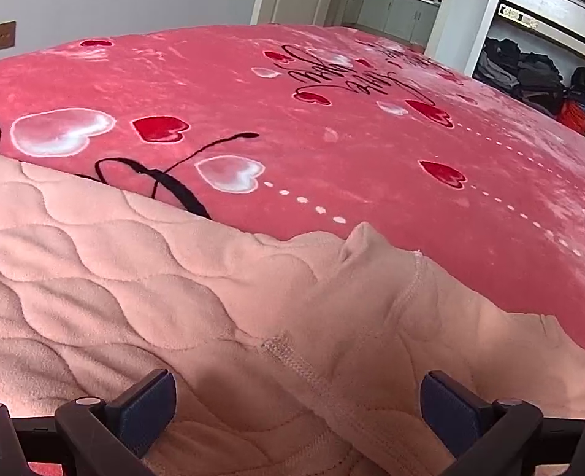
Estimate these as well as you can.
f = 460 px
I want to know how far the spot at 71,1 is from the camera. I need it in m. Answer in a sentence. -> Its depth is about 1.28 metres.
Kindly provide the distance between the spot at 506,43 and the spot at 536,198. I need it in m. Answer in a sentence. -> It comes to 2.08 metres.
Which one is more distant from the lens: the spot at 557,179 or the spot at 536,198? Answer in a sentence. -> The spot at 557,179 is further.
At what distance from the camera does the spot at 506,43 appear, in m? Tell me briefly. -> About 2.00 metres.
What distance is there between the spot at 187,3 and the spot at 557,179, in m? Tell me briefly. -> ~1.79 metres
